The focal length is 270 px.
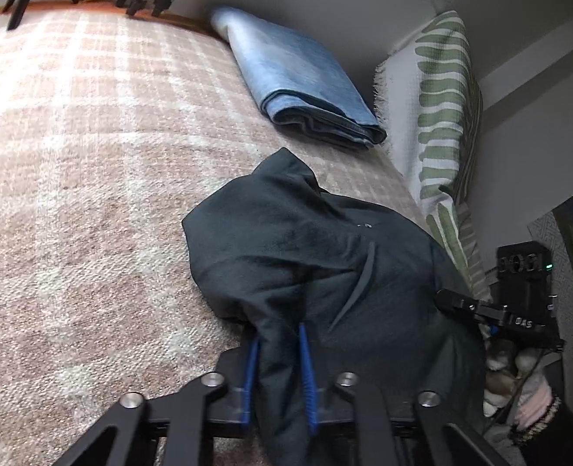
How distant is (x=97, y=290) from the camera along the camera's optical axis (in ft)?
0.265

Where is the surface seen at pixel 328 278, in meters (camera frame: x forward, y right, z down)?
(0.138, 0.022, 0.023)

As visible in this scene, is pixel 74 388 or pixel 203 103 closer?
pixel 74 388

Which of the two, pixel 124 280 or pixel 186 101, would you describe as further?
pixel 186 101

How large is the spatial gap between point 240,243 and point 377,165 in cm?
34.4

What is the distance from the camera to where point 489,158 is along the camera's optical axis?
3.235 feet

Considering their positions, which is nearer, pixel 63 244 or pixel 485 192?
pixel 63 244

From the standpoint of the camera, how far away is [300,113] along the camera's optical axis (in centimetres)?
23.2

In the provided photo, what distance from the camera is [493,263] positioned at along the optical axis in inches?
41.47

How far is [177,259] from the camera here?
4.35 inches

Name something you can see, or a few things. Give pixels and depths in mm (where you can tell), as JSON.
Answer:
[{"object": "dark pants", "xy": [307, 266]}, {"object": "checked pink-and-cream blanket", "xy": [67, 166], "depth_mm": 92}]

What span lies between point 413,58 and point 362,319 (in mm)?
578

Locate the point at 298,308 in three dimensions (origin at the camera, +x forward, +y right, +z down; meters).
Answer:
(0.118, 0.005, 0.034)

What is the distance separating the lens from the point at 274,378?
0.095m

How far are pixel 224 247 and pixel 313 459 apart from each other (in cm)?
10.5

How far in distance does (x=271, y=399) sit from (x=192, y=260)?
6.8 centimetres

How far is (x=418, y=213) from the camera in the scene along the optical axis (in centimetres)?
43.3

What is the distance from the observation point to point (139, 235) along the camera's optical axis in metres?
0.104
